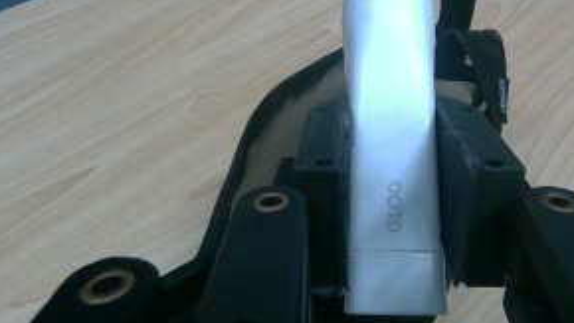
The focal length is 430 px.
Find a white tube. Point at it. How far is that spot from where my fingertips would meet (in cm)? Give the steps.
Where the fingertips would meet: at (387, 149), depth ≈ 11.4 cm
White tube: at (388, 111), depth ≈ 10.2 cm
Ahead = object depth − fingertip depth = 10.2 − 11.4 = -1.2 cm
Right of the fingertips ≈ -0.1 cm
Down from the fingertips ≈ -1.0 cm
Straight-line distance = √(ahead² + right² + down²) = √((-1.2)² + (-0.1)² + (-1.0)²) = 1.6 cm
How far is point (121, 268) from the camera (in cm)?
6.1
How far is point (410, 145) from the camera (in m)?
0.098
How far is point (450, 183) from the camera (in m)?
0.089
